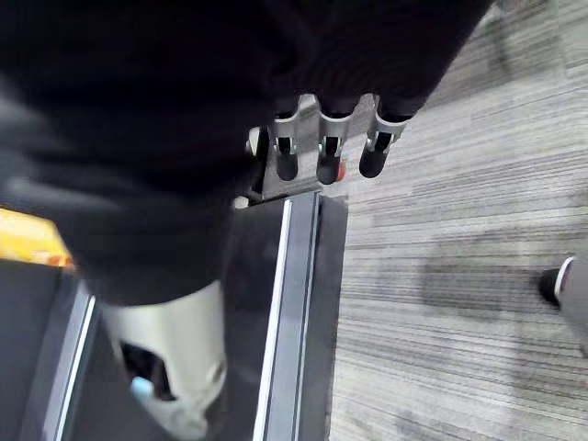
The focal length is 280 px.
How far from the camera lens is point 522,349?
0.456 m

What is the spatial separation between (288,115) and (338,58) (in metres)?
0.081

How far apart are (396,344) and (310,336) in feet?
0.593

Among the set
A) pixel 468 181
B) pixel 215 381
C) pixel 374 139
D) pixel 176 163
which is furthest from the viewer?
pixel 468 181

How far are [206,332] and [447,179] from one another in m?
0.651

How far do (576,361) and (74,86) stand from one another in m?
0.638

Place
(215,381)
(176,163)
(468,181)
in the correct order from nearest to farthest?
(176,163) → (215,381) → (468,181)

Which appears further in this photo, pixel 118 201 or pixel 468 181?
pixel 468 181

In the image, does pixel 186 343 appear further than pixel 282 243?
No

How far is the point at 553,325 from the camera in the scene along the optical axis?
441 mm

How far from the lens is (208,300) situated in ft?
0.219

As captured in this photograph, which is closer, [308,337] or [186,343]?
[186,343]

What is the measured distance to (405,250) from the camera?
617 millimetres

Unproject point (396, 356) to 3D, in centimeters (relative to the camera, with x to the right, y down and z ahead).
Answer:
(22.8, 26.2, 58.1)

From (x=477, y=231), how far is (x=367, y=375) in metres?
0.376

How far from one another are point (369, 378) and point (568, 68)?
0.711 m

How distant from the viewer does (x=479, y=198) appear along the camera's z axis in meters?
0.546

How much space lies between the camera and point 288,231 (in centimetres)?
66.8

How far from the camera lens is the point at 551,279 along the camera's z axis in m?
0.454

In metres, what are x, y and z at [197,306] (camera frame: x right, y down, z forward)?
(-0.021, 0.018, 0.065)

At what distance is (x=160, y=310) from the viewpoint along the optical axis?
61 mm

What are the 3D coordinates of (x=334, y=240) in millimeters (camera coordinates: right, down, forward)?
(118, 22, 683)

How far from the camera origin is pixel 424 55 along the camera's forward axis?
0.211ft
